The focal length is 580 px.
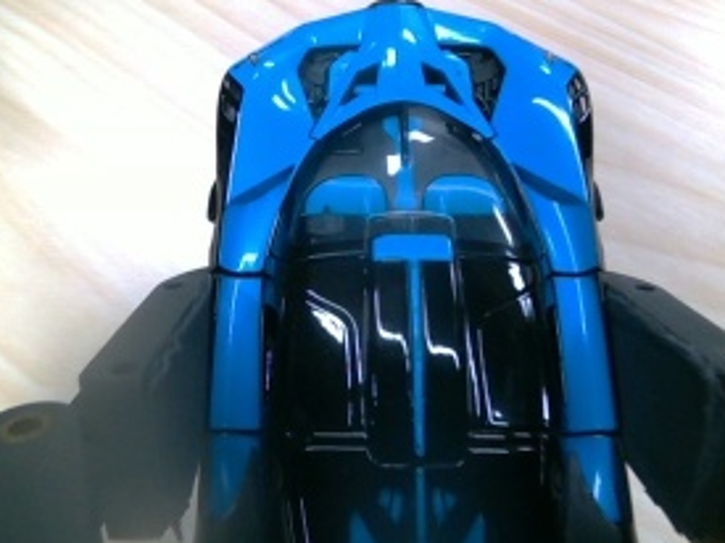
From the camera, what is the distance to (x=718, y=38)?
181 millimetres

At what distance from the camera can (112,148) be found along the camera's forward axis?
17.3 centimetres

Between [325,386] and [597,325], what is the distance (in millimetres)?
39

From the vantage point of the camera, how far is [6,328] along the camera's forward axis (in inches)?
6.12

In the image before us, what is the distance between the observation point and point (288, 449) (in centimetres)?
7.7

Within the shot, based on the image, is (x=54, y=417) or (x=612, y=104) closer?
(x=54, y=417)

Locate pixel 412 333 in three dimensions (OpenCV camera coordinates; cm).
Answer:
(0.7, 0.8, 7.6)

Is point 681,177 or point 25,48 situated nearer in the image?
point 681,177

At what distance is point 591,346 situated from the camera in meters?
0.079

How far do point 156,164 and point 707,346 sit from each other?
0.495ft

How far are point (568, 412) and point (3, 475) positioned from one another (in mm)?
66

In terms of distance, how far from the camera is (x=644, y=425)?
77 millimetres

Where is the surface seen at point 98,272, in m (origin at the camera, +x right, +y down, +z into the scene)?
(-0.075, 0.000, 0.160)

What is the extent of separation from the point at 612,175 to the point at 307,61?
109mm

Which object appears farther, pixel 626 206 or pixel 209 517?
pixel 626 206

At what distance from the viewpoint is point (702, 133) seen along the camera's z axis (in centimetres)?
17.0

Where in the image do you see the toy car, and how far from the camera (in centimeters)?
(404, 262), 7.8 centimeters

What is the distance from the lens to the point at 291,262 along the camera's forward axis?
0.082 metres
